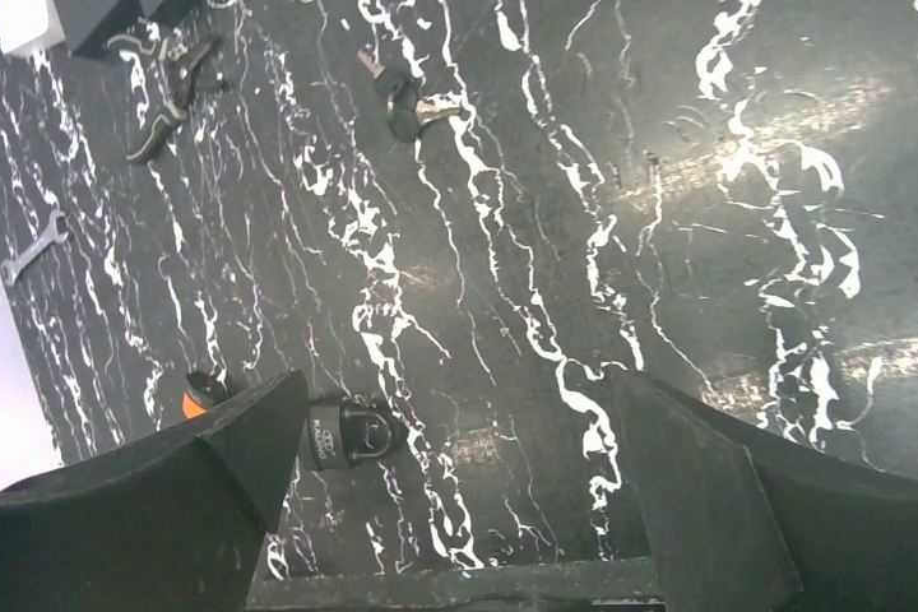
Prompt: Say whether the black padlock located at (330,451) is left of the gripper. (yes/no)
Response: yes

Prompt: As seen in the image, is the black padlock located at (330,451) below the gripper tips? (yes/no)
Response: yes

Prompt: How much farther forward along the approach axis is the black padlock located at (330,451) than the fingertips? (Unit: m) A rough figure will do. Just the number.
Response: 0.11

